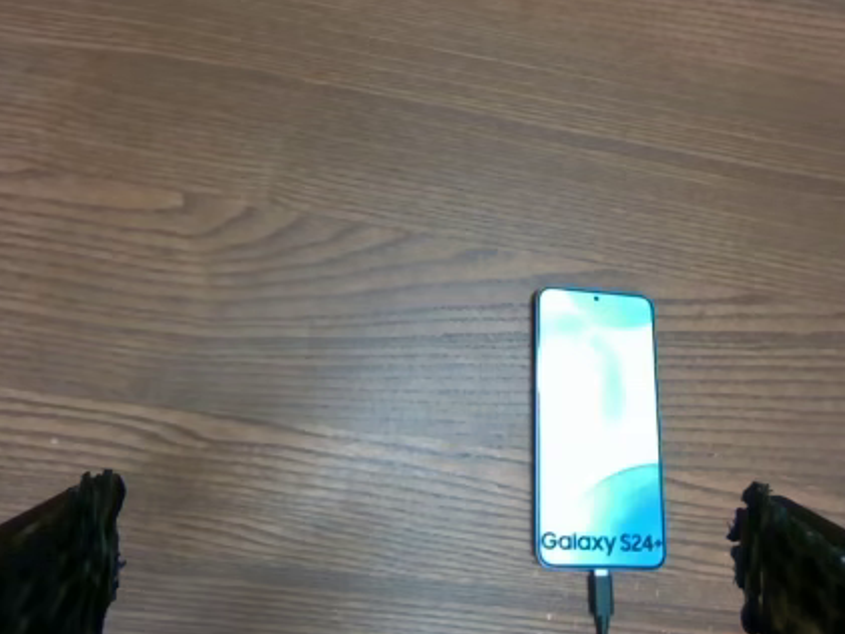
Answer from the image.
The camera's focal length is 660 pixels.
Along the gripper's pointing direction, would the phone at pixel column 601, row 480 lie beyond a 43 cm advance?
nope
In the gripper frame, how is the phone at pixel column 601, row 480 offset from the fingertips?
right 9.3 cm, down 18.3 cm, forward 21.1 cm
